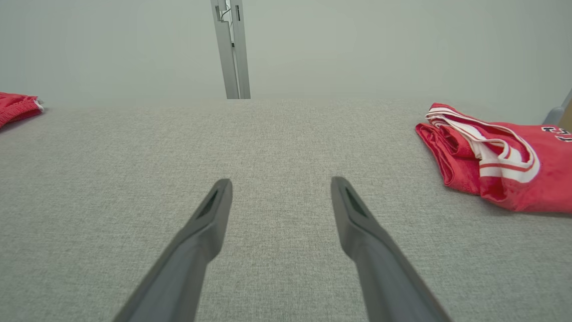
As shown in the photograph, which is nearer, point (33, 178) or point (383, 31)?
point (33, 178)

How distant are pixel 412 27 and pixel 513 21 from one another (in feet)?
0.839

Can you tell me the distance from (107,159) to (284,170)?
215mm

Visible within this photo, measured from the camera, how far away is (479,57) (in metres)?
0.692

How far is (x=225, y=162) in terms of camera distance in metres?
0.277

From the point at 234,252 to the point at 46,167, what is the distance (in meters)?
0.270

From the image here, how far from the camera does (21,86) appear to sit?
755 mm

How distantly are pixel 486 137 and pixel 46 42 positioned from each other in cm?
107.1

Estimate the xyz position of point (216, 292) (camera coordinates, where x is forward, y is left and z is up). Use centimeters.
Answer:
(17.0, 4.9, -9.3)

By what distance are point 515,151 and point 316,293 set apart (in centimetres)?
22.2

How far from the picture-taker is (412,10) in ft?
2.079

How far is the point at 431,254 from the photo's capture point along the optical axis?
0.641ft

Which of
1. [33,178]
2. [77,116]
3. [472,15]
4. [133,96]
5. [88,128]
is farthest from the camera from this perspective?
[133,96]

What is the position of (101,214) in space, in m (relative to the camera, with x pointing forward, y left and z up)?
(0.217, 0.172, -0.050)

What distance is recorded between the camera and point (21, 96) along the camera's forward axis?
40.9 cm

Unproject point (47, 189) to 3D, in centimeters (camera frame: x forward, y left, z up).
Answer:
(24.3, 25.6, -3.0)

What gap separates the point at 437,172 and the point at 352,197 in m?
0.221

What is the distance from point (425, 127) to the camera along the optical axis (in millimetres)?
337

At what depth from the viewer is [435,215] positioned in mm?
224

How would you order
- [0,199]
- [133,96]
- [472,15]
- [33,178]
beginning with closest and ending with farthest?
[0,199]
[33,178]
[472,15]
[133,96]

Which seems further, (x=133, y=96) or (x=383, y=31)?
(x=133, y=96)

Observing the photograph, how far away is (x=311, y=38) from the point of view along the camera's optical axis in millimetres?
675

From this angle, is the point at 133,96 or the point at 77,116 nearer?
the point at 77,116
